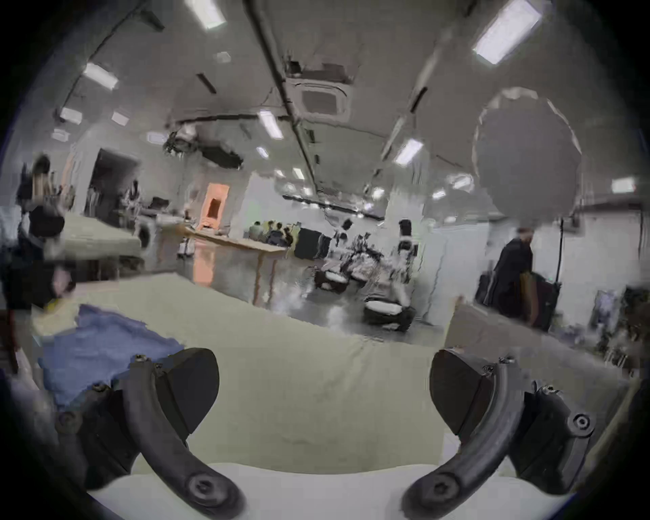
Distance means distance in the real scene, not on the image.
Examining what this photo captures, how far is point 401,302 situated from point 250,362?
2.290 meters

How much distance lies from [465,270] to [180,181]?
369.50 inches

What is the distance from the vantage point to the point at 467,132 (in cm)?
367.6

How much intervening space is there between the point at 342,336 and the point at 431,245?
3.285 m

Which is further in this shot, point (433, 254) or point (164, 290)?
point (433, 254)

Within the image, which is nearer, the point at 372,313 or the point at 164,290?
the point at 164,290

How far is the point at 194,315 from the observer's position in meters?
0.782

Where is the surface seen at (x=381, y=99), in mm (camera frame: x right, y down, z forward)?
(1509, -4324, 3824)

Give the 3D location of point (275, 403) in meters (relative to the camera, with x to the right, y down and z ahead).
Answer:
(-0.144, 0.413, 0.444)

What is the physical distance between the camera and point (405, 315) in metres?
2.320

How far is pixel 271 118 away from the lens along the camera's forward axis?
11.442 feet

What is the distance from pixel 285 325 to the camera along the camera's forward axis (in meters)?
1.001

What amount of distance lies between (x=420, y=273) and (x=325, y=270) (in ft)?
6.567

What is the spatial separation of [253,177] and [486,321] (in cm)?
786.3

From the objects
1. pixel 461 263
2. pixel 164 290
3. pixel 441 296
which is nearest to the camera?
pixel 164 290

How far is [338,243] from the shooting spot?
12.801 feet

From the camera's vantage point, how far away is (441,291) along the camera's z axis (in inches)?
110.86

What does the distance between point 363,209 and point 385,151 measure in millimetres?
3501

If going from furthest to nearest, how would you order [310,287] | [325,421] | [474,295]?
[310,287] → [474,295] → [325,421]

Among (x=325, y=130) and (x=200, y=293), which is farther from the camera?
(x=325, y=130)

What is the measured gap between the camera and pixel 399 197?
5701 mm

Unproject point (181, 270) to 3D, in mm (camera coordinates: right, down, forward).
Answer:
(-2450, 169, 2679)

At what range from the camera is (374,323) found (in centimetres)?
242.3
